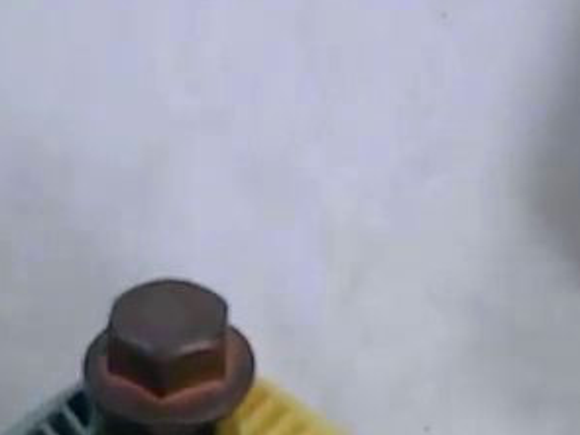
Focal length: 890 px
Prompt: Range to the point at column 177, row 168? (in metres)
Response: About 0.166 metres

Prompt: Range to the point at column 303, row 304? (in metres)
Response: About 0.164 metres

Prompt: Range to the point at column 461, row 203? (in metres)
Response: About 0.174 metres

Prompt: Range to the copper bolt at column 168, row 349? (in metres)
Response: About 0.105 metres

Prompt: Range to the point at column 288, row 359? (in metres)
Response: About 0.161 metres

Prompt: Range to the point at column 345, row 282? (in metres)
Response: About 0.166 metres

